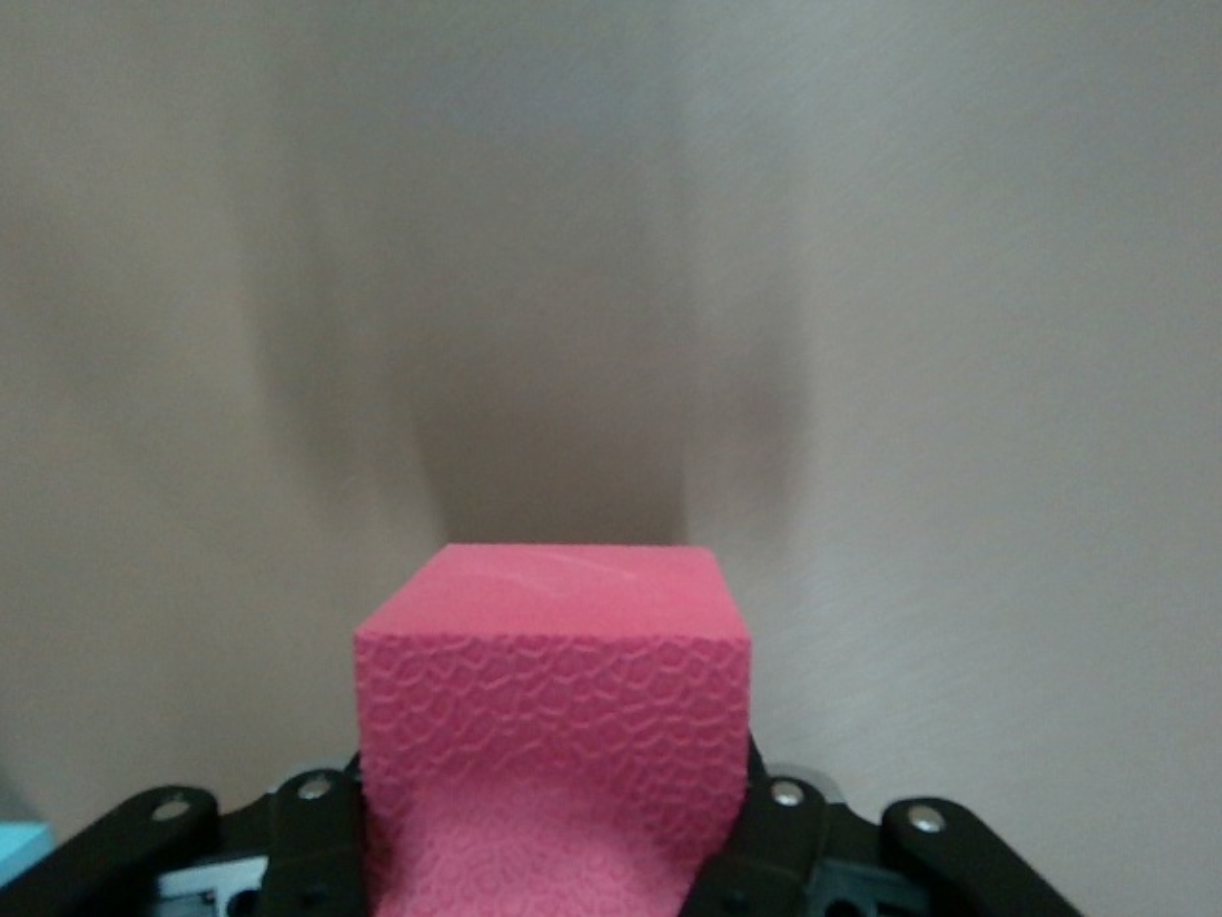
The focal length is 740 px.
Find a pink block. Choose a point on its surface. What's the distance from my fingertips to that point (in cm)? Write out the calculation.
Where the fingertips would meet: pixel (570, 746), depth ≈ 16.4 cm
Pink block: pixel (554, 692), depth ≈ 10.3 cm
Forward = object depth - fingertip depth = 10.3 - 16.4 = -6.1 cm
Right of the fingertips ≈ 0.2 cm
Down from the fingertips ≈ -3.1 cm
Total distance = √(forward² + right² + down²) = √((-6.1)² + 0.2² + (-3.1)²) = 6.8 cm
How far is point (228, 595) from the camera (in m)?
0.219
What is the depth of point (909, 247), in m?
0.180
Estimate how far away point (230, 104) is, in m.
0.195
